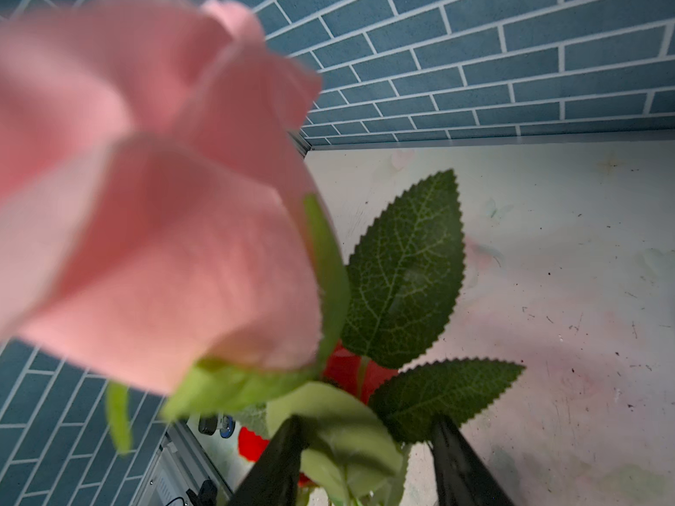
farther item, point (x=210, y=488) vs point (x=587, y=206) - point (x=210, y=488)
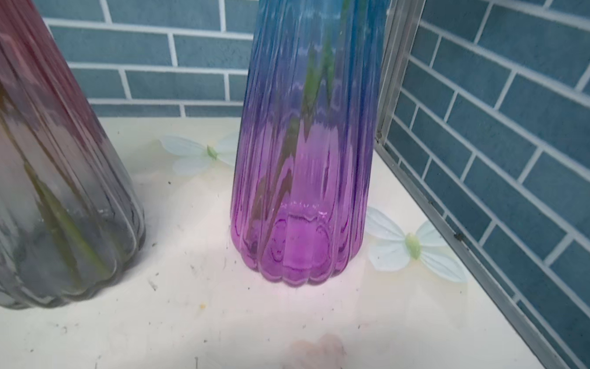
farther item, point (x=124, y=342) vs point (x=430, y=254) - point (x=430, y=254)
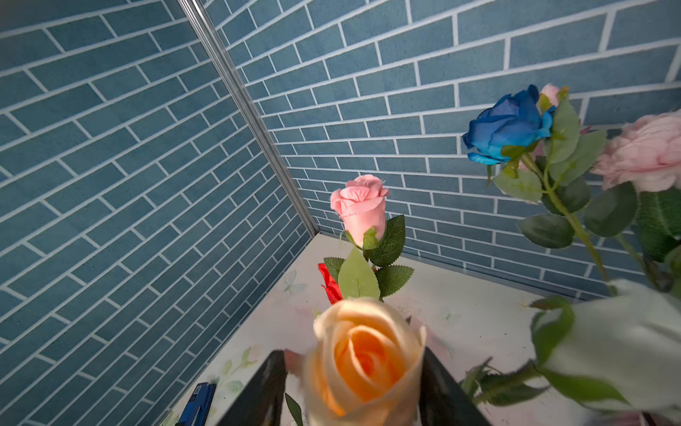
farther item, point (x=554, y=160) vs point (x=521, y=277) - point (x=521, y=277)
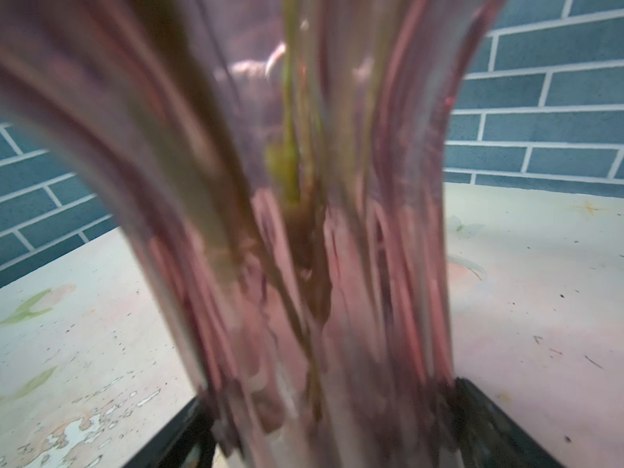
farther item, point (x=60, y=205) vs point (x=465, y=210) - point (x=60, y=205)
